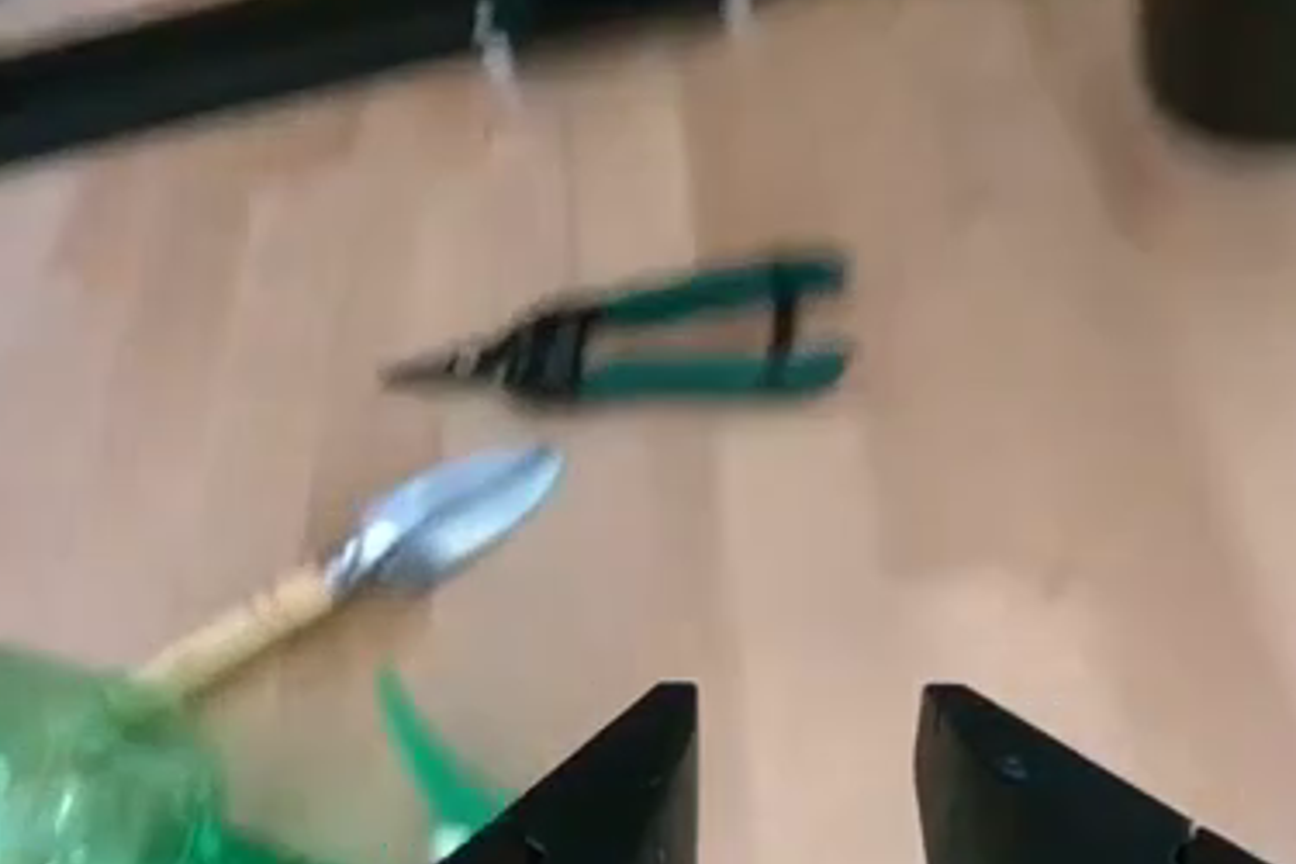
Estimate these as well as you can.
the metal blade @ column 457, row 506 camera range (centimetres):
35.8
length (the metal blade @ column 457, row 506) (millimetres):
80
